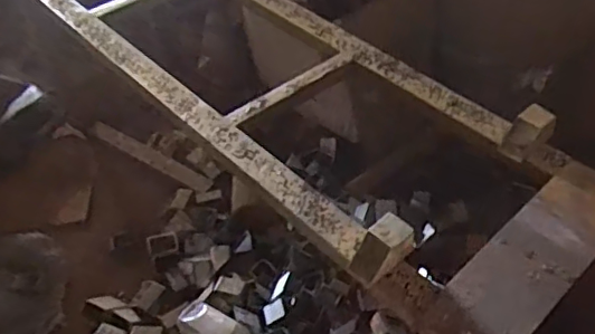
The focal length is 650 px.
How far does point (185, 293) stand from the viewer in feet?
4.033

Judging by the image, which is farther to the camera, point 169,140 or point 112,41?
point 169,140

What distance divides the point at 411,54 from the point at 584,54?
1.372 ft

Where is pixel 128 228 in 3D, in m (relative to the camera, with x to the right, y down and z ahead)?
(-0.341, 0.125, 1.339)

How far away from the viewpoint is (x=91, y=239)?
141.4 centimetres

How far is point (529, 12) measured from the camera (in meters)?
1.311

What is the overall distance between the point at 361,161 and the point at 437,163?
0.165 metres

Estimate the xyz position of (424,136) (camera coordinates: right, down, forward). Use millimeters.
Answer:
(275, -65, 1391)

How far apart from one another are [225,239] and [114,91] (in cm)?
54.3

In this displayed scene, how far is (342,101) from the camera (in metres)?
1.410

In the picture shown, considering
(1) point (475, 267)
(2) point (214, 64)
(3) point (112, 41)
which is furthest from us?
(2) point (214, 64)

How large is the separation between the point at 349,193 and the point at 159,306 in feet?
1.447

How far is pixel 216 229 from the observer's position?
1.344 metres

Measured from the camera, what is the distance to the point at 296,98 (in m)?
1.005

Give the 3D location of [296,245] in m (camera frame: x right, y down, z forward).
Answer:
(0.000, 0.146, 1.214)

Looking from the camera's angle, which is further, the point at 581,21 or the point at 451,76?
the point at 451,76

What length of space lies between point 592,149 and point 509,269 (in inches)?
25.42

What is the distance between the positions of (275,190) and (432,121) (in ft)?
2.046

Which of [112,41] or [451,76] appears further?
[451,76]

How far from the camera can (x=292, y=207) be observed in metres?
0.852

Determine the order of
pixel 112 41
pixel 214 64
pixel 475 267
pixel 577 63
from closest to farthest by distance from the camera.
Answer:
1. pixel 475 267
2. pixel 112 41
3. pixel 577 63
4. pixel 214 64

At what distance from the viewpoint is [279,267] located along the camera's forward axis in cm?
124.1

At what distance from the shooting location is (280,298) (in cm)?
117.0
